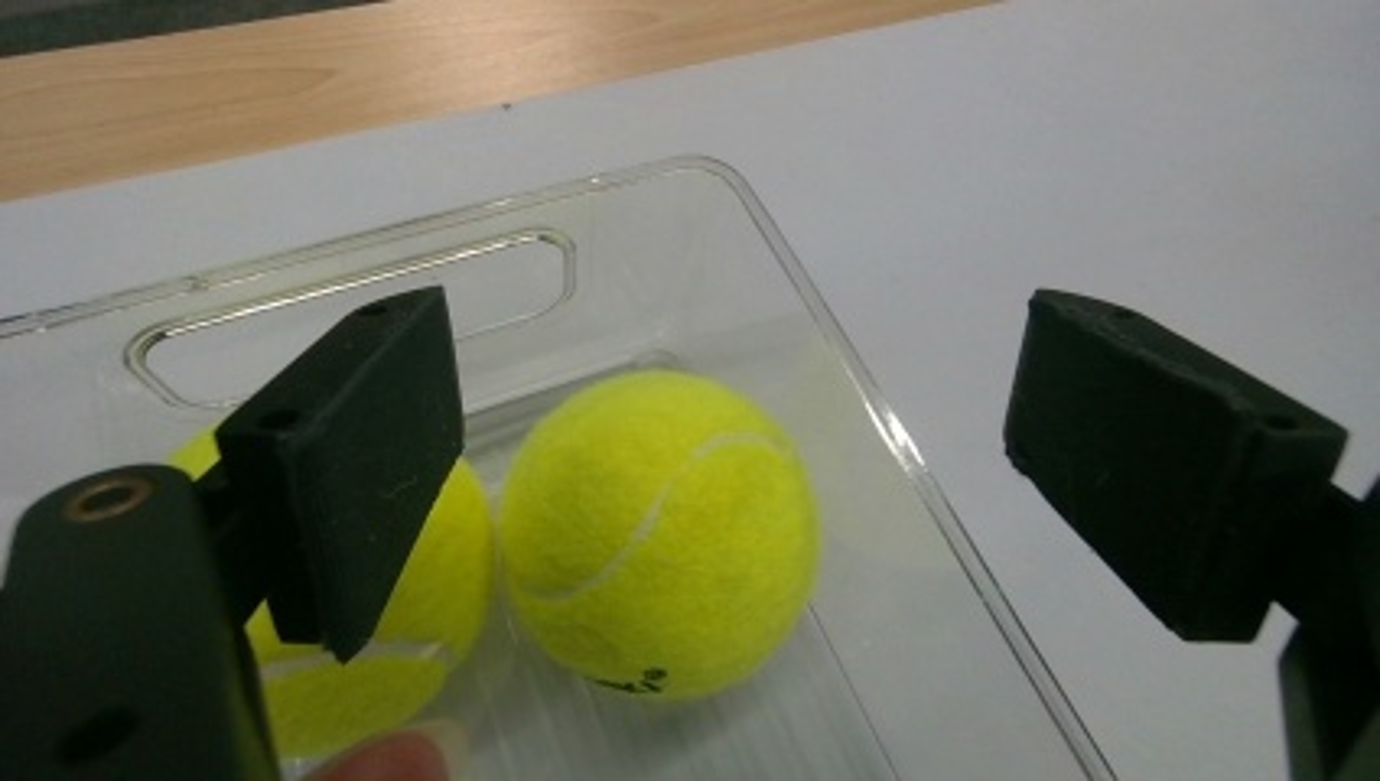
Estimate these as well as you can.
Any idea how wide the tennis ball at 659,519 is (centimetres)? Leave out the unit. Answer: 6.1
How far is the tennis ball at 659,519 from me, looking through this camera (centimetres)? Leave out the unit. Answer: 12.0
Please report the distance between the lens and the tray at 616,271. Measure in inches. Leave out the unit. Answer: 6.8
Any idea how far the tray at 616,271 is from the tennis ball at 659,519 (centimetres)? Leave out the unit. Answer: 7.5
